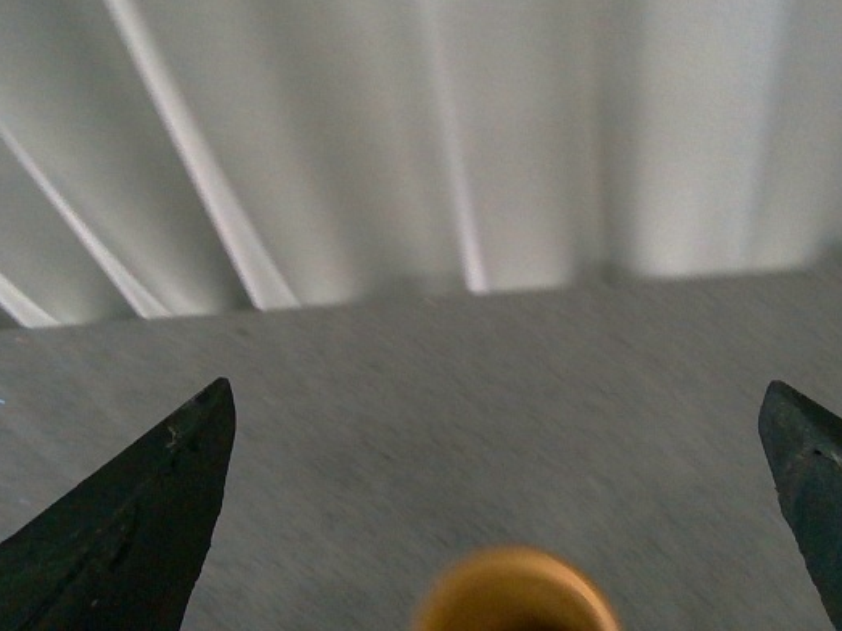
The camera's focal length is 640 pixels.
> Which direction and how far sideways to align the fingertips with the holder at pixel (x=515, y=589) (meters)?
right: 0.029
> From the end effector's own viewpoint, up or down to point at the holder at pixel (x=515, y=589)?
down
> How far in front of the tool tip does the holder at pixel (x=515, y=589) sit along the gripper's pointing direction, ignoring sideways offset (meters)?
0.089
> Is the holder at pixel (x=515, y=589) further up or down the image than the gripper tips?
down
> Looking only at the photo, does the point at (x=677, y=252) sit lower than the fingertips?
no
